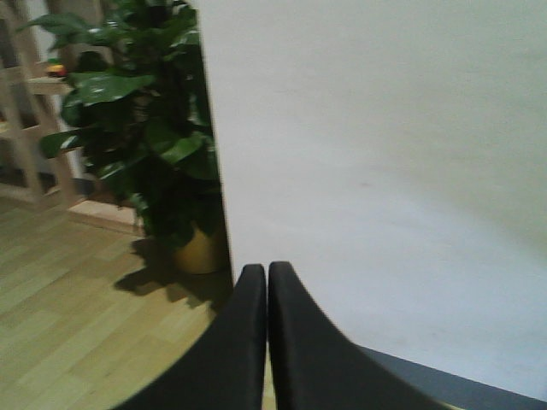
Compute the norm of the vector from the point at (325, 381) to the point at (489, 55). Measure in inches. Reply in plain English.
=> From the point at (325, 381) to the point at (489, 55) it is 36 inches.
Which one is more distant from the lens: the point at (529, 230) or the point at (325, 381)? Reply in plain English.
=> Checking the point at (529, 230) against the point at (325, 381), the farther from the camera turns out to be the point at (529, 230).
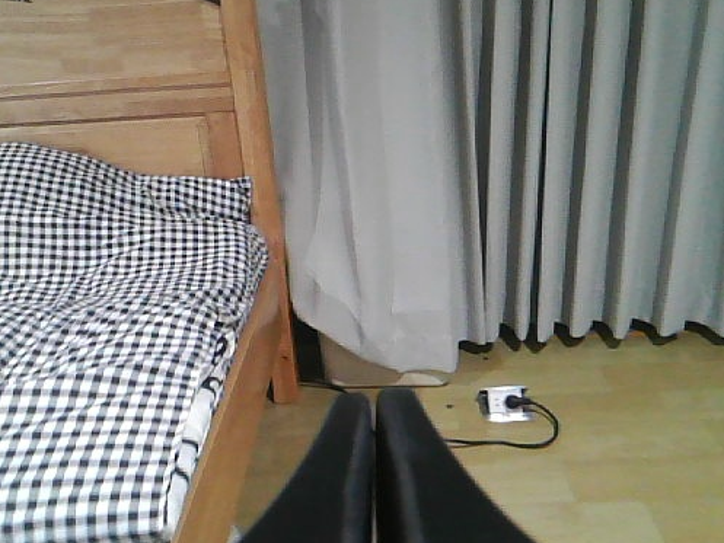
Compute the norm of the vector from the point at (258, 479) to the point at (597, 526). Measure in inches. Reply in plain English.
=> From the point at (258, 479) to the point at (597, 526) it is 27 inches.
Which one is more distant from the lens: the point at (597, 526) or the point at (606, 32)? Reply in plain English.
=> Checking the point at (597, 526) against the point at (606, 32), the farther from the camera turns out to be the point at (606, 32).
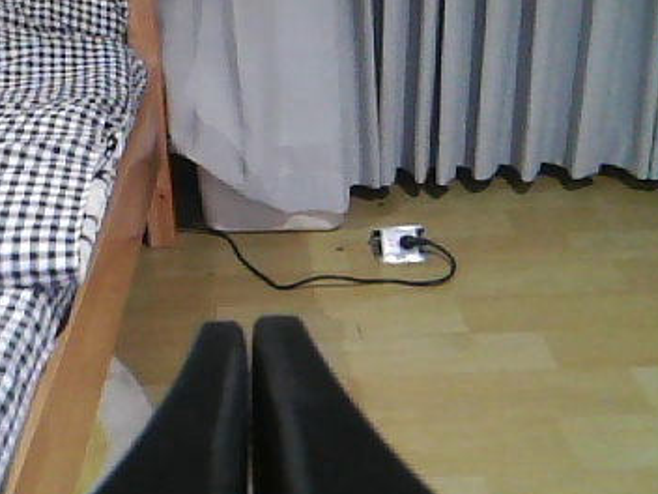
Compute the norm of the vector from the point at (335, 81) to the point at (625, 189). Measure in inches. Reply in plain English.
=> From the point at (335, 81) to the point at (625, 189) it is 31 inches.
Which one is more distant from the lens: the point at (157, 34) or the point at (215, 324)? Reply in plain English.
=> Checking the point at (157, 34) against the point at (215, 324), the farther from the camera turns out to be the point at (157, 34).
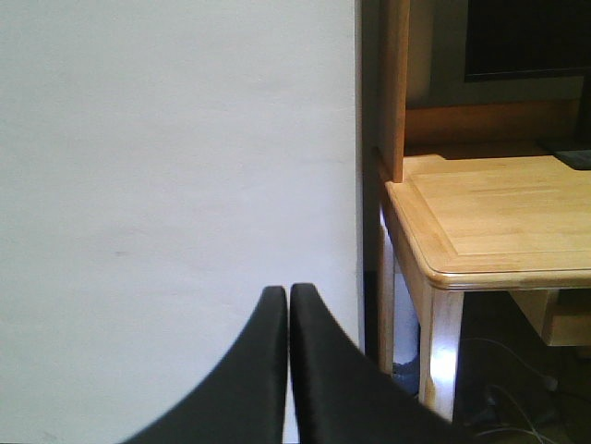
Compute the norm of the vector from the point at (111, 134) to the point at (85, 270). Measure in inches. Reply in plain English.
=> From the point at (111, 134) to the point at (85, 270) it is 11 inches.
Which one is more distant from the lens: the point at (517, 183) or the point at (512, 107)? Reply in plain English.
=> Checking the point at (517, 183) against the point at (512, 107), the farther from the camera turns out to be the point at (512, 107).
